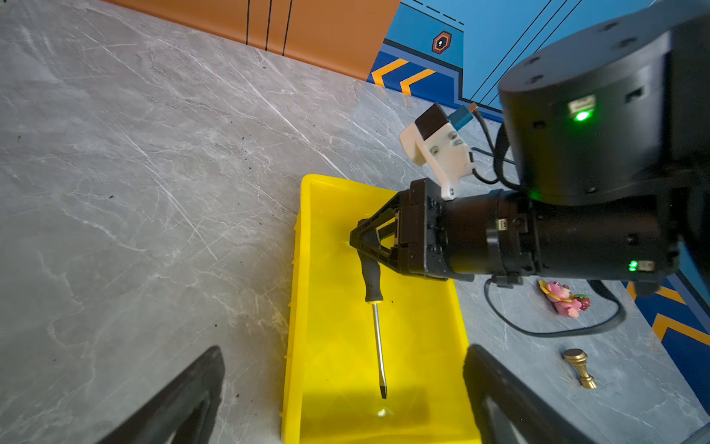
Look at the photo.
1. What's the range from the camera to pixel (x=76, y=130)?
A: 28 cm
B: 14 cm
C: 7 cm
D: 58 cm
A
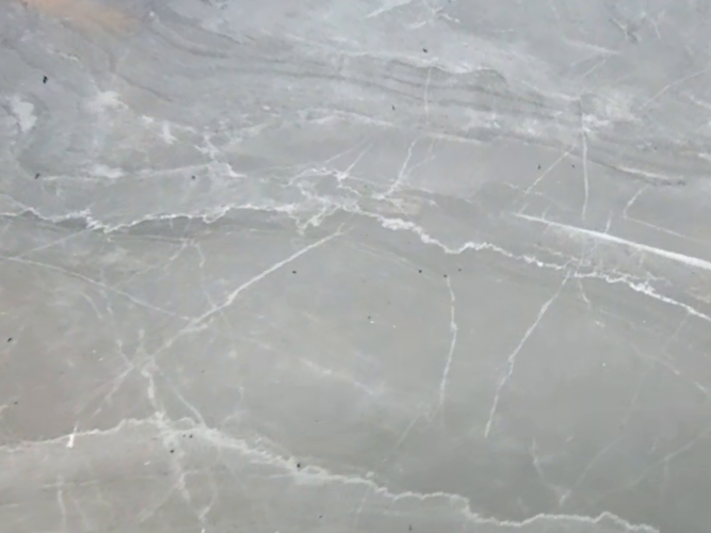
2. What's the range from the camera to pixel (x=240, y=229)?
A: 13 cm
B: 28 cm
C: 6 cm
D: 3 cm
B
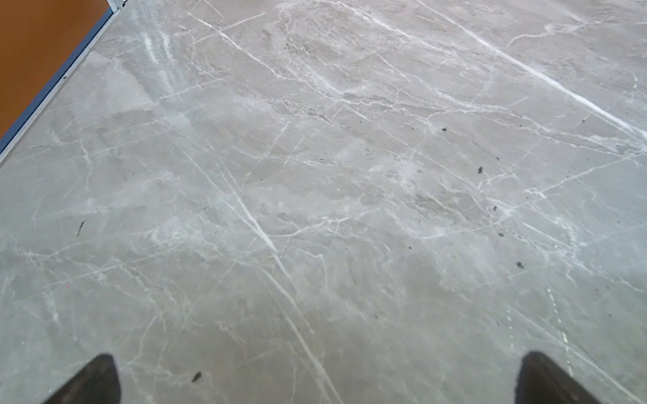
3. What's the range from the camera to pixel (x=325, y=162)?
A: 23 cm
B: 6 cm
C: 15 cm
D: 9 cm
A
